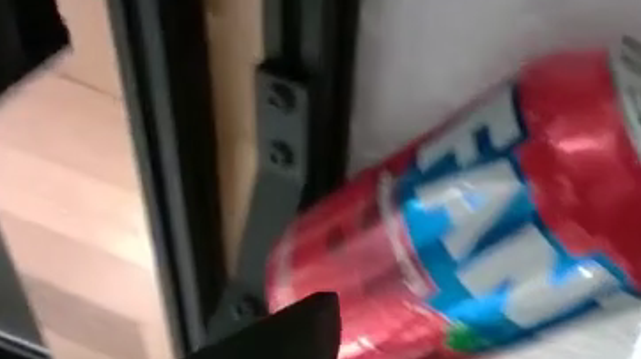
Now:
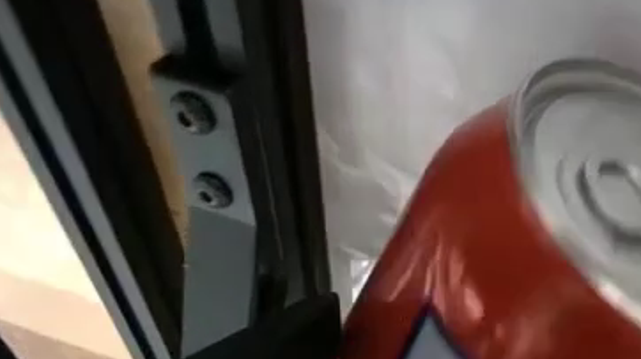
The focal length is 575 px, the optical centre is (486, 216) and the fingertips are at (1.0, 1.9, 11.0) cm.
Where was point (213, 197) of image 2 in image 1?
[279, 160]
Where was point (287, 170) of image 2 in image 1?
[330, 148]
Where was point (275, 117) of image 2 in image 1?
[330, 108]
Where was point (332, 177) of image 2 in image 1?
[355, 156]
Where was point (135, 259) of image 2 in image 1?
[194, 215]
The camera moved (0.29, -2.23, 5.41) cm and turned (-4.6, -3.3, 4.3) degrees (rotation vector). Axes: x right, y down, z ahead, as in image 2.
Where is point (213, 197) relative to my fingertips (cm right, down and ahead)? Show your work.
Match in image 1: (279, 160)
Lens distortion: small
Without the rotation = (279, 160) rotated by (4.6, 3.3, -4.3) degrees = (309, 129)
Parallax in x = 309 - 213 = 96 px
Pixels from centre = 309 - 486 = -177 px
Depth = (focal length * move right - pixels from centre * move ahead) / parallax = (575 * 0.29 - (-177) * 5.41) / 96 = (166.75 - (-957.57)) / 96 = 1124.32 / 96 = 11.7 cm
Right of the camera = (x - centre x) * depth / focal length = (213 - 486) * 11.7 / 575 = -5.6 cm
Down from the camera = (y - centre y) * depth / focal length = (197 - 216) * 11.7 / 575 = -0.4 cm
From the fingertips = (right, down, depth) - fingertips = (-5.6, -0.4, 11.7) - (1.0, 1.9, 11.0) = (-6.6, -2.3, 0.7) cm
Between the fingers? no
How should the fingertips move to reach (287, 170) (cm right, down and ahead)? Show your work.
Match in image 1: (330, 148)
Lens distortion: small
Without the rotation = (330, 148) rotated by (4.6, 3.3, -4.3) degrees = (357, 113)
Parallax in x = 357 - 287 = 70 px
Pixels from centre = 357 - 486 = -129 px
Depth = (focal length * move right - pixels from centre * move ahead) / parallax = (575 * 0.29 - (-129) * 5.41) / 70 = (166.75 - (-697.89)) / 70 = 864.64 / 70 = 12.4 cm
Right of the camera = (x - centre x) * depth / focal length = (287 - 486) * 12.4 / 575 = -4.3 cm
Down from the camera = (y - centre y) * depth / focal length = (170 - 216) * 12.4 / 575 = -1.0 cm
From the fingertips = (right, down, depth) - fingertips = (-4.3, -1.0, 12.4) - (1.0, 1.9, 11.0) = (-5.3, -2.9, 1.4) cm
Between the fingers? no
